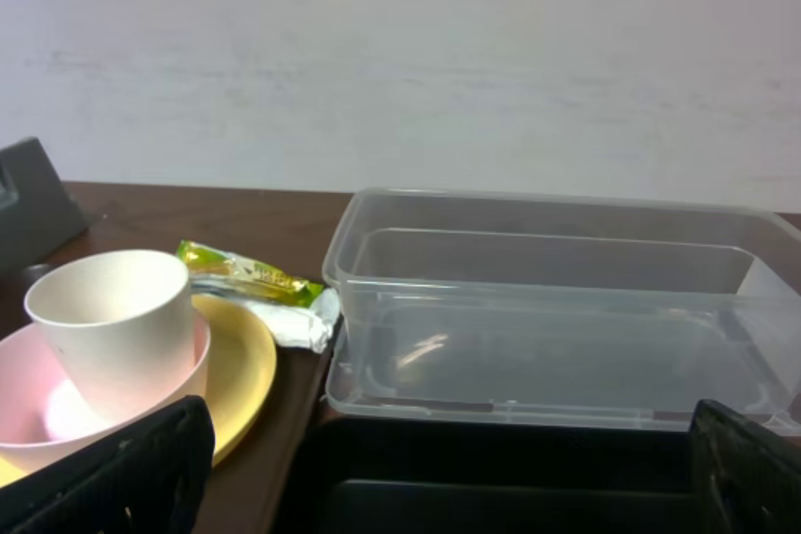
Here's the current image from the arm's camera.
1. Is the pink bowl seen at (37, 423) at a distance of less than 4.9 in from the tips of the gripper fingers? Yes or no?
No.
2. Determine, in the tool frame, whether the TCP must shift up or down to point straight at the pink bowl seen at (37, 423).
Down.
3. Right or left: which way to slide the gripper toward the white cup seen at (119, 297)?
Left.
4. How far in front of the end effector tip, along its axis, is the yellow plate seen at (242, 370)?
Roughly 18.4 cm.
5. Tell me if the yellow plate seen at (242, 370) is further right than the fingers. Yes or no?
No.
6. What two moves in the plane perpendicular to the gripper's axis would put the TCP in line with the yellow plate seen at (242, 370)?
Left: 13.3 cm, down: 12.1 cm.
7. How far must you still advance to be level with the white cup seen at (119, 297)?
Roughly 17.4 cm.
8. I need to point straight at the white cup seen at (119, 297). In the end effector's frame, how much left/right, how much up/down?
Left: 19.1 cm, down: 6.3 cm.
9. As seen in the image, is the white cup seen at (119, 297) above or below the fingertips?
Above.
